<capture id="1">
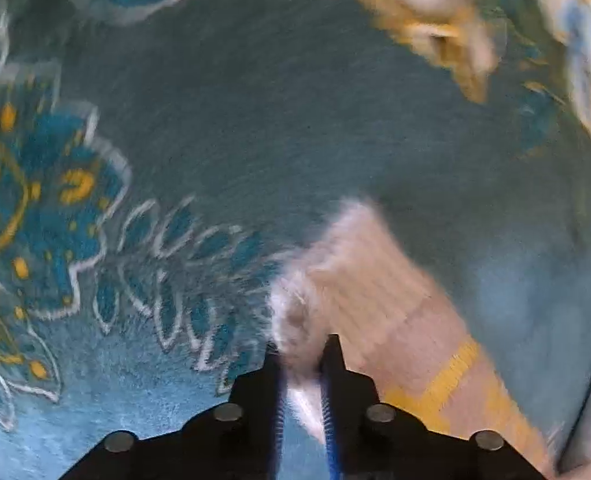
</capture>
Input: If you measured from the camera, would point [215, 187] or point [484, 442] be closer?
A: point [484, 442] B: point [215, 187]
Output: A: point [484, 442]
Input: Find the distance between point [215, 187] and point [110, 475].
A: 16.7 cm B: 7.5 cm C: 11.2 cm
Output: C: 11.2 cm
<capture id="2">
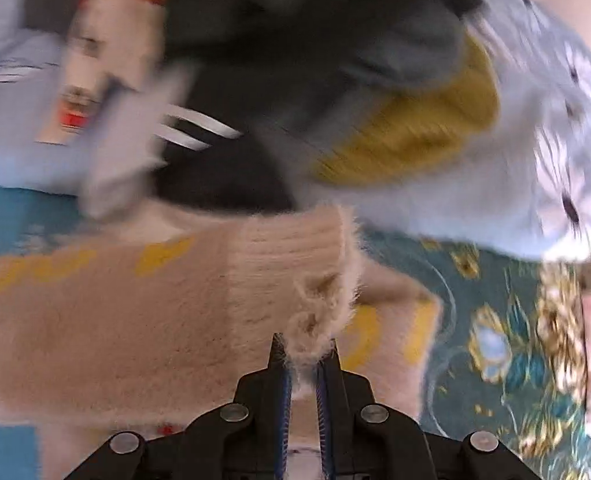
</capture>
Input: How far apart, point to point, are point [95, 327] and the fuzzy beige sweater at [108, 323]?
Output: 0.9 cm.
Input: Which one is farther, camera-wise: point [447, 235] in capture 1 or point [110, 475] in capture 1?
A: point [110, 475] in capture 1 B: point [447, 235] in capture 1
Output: B: point [447, 235] in capture 1
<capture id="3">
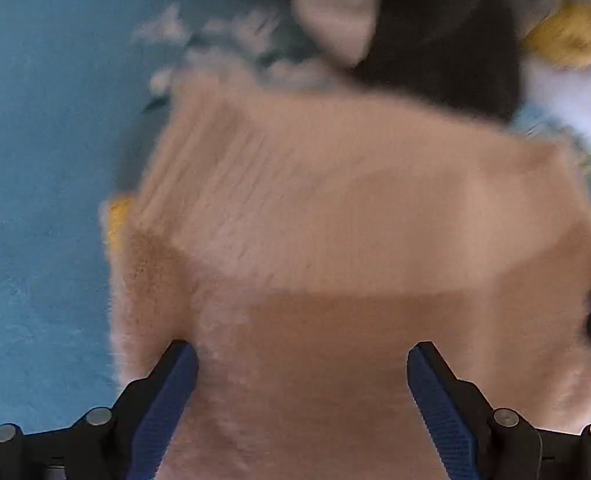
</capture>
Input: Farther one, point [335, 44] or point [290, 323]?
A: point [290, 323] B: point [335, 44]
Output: B: point [335, 44]
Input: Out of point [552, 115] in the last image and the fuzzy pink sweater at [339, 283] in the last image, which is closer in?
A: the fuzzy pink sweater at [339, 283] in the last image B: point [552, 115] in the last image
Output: A: the fuzzy pink sweater at [339, 283] in the last image
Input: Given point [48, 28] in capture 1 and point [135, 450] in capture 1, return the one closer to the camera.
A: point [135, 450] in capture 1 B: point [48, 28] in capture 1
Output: A: point [135, 450] in capture 1
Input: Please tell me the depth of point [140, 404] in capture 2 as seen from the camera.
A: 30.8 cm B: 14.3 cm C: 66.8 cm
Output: B: 14.3 cm
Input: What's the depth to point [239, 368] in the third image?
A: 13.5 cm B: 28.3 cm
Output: A: 13.5 cm
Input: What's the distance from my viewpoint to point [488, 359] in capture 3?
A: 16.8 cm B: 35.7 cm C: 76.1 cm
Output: A: 16.8 cm
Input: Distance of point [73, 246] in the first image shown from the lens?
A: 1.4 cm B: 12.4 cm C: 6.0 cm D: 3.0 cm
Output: B: 12.4 cm
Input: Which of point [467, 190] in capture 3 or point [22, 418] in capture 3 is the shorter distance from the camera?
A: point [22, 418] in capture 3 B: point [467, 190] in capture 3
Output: A: point [22, 418] in capture 3
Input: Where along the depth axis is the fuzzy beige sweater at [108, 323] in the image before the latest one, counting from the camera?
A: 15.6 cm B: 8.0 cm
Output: A: 15.6 cm
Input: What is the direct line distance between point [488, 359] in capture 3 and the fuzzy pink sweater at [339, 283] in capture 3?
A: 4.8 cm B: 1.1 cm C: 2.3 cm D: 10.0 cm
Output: D: 10.0 cm
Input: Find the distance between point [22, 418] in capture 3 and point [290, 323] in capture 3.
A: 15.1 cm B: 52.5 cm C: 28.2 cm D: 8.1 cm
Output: A: 15.1 cm
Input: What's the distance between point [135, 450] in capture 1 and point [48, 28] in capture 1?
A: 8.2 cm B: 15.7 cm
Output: B: 15.7 cm
